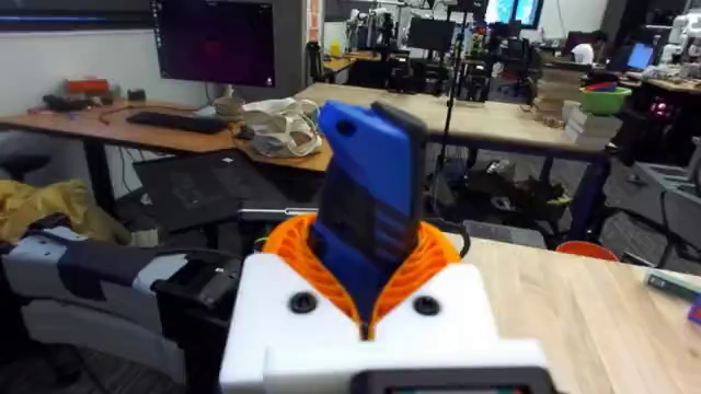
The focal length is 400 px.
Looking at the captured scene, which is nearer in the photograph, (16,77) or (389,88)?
(16,77)

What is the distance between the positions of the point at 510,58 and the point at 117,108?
156.16 inches

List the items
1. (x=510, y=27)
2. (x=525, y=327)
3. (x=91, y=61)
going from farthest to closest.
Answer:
(x=510, y=27) > (x=91, y=61) > (x=525, y=327)

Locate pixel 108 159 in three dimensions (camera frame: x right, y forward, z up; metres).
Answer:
(-1.370, 2.224, 0.178)

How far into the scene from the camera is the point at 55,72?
1656 mm

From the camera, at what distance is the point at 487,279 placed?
70.3 cm

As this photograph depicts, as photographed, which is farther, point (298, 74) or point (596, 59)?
point (596, 59)

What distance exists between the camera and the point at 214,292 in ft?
1.13

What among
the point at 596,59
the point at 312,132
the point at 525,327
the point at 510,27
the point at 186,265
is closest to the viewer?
the point at 186,265

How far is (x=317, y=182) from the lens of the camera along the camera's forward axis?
51.49 inches

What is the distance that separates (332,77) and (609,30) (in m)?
3.47

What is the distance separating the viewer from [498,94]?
4127 mm

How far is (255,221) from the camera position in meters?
0.28

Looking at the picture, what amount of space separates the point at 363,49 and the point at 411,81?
1.39 m

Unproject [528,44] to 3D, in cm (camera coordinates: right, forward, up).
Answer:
(189.9, 439.8, 161.7)

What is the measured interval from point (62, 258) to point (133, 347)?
0.350 feet

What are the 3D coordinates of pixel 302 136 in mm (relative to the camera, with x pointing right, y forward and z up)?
(-176, 1340, 184)

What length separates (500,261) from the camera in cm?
75.7

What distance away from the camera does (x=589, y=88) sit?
1.80 metres

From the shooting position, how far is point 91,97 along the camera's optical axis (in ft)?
5.81

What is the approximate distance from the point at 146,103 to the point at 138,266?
73.24 inches

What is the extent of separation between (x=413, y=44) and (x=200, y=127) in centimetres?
291.5
